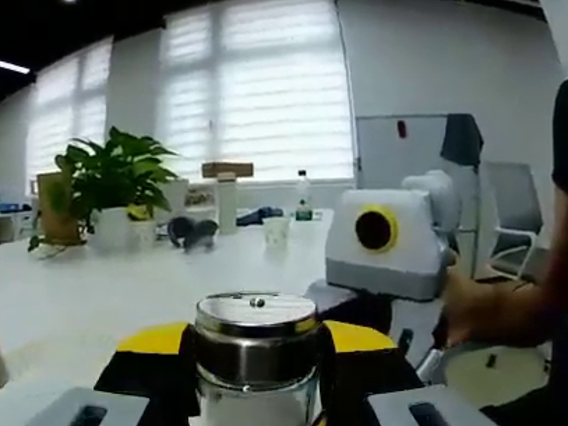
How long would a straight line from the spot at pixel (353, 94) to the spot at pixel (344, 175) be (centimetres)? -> 64.4
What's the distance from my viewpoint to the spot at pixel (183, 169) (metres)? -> 2.441
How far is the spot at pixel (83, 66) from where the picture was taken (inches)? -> 98.3
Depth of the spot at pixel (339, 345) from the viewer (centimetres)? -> 8.6
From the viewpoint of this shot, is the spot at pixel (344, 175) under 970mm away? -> No.
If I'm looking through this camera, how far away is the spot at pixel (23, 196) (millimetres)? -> 2831
